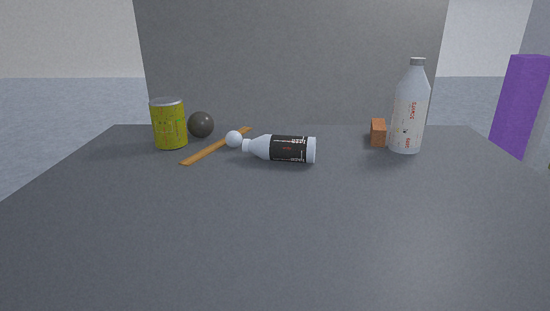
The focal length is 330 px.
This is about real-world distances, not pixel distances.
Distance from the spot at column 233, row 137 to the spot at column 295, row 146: 16.0 centimetres
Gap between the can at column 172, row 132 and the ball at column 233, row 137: 9.3 centimetres
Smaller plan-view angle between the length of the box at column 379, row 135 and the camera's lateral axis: 76 deg
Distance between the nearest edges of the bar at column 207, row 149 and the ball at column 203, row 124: 3.1 centimetres
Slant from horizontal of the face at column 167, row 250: 0 deg
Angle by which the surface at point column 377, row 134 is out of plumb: 0 deg
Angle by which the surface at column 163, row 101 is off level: 1 deg
